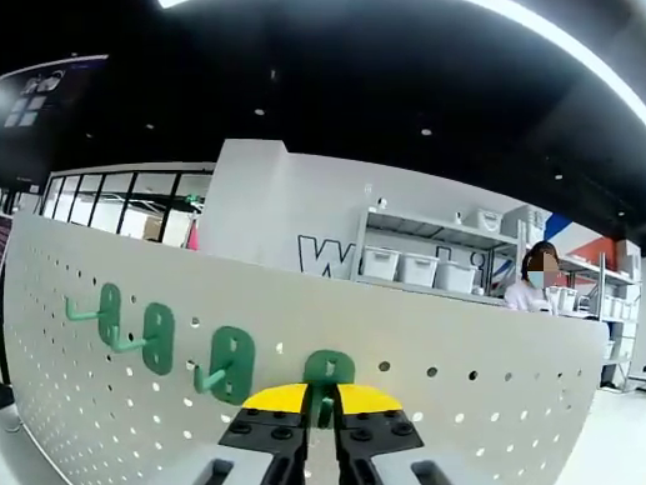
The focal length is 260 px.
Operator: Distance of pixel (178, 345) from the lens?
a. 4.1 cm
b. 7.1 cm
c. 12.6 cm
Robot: c
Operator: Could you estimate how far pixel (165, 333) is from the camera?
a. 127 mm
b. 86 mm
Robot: a
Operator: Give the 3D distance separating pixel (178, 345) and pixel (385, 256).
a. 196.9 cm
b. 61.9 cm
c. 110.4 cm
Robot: a
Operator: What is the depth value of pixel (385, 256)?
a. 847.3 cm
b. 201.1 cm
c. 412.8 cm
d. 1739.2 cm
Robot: b
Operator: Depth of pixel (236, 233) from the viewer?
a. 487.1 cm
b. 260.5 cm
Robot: b
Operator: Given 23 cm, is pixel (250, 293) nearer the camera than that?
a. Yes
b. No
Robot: a
